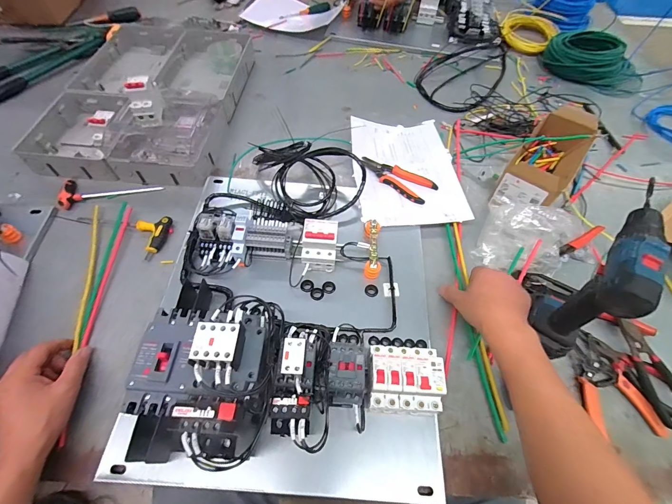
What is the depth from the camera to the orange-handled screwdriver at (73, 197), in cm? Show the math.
Opposite edges: (60, 189), (163, 189)
Real size across the view ≈ 20.2 cm
Size in pixels = 163 - 60 = 103 px
Focal length ≈ 320 px
Depth = focal length · real size / size in pixels = 320 · 20.2 / 103 = 62.8 cm
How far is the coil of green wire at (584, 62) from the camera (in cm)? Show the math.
Opposite edges: (542, 52), (641, 81)
Real size across the view ≈ 28.9 cm
Size in pixels = √((641 - 542)² + (81 - 52)²) = 103 px
Depth = focal length · real size / size in pixels = 320 · 28.9 / 103 = 89.8 cm
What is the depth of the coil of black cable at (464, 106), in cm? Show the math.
Opposite edges: (414, 87), (506, 58)
Real size across the view ≈ 26.7 cm
Size in pixels = √((506 - 414)² + (87 - 58)²) = 96 px
Depth = focal length · real size / size in pixels = 320 · 26.7 / 96 = 89.0 cm
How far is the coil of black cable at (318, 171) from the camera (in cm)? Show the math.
Opposite edges: (253, 163), (363, 164)
Real size across the view ≈ 21.1 cm
Size in pixels = √((363 - 253)² + (164 - 163)²) = 110 px
Depth = focal length · real size / size in pixels = 320 · 21.1 / 110 = 61.4 cm
